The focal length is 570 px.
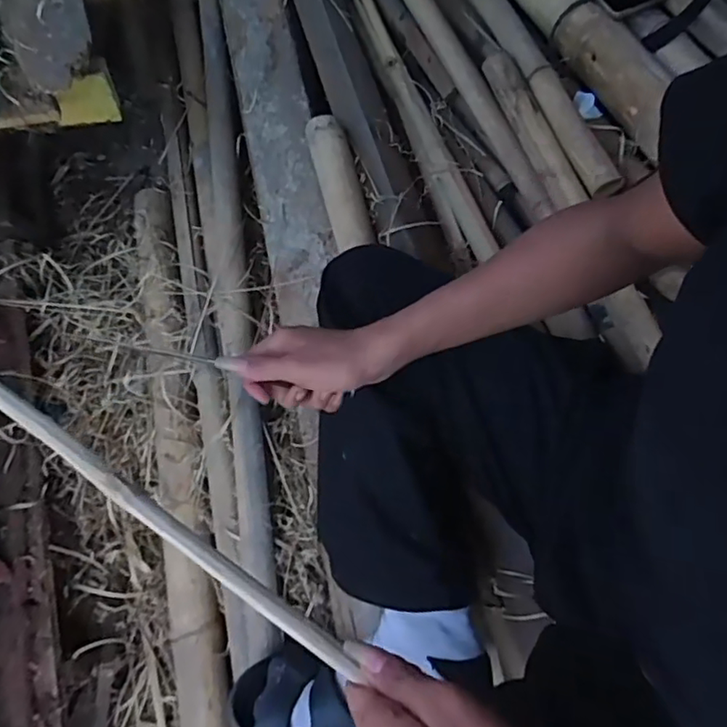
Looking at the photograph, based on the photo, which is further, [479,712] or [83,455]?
[83,455]

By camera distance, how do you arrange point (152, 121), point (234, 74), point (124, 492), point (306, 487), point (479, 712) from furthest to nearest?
point (152, 121), point (234, 74), point (306, 487), point (124, 492), point (479, 712)

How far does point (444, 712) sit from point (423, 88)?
799mm

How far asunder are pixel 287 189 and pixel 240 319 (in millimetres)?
203

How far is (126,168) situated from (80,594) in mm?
751

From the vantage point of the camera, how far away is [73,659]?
0.82 metres

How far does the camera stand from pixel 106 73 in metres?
0.67

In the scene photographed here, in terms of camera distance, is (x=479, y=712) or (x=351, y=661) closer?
(x=479, y=712)

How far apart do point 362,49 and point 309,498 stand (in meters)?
0.66

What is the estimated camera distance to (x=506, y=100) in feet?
2.32

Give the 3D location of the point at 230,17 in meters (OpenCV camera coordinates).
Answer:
(-0.219, -0.570, 0.871)

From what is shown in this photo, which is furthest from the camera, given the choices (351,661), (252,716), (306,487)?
(306,487)

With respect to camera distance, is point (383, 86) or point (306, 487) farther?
point (383, 86)

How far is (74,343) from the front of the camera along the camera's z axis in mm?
956

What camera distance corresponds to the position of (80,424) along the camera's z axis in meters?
0.91

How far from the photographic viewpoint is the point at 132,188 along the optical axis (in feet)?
3.51

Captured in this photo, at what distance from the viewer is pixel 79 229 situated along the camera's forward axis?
1.05 metres

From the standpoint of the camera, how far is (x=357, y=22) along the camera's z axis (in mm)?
835

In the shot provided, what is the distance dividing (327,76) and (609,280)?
0.55 m

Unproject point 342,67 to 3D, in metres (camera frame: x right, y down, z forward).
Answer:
(-0.030, -0.427, 0.767)

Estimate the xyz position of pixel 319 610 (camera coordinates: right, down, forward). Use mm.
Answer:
(-50, 282, 707)

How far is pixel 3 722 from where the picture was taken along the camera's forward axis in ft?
2.44

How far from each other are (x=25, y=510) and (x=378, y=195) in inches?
25.38
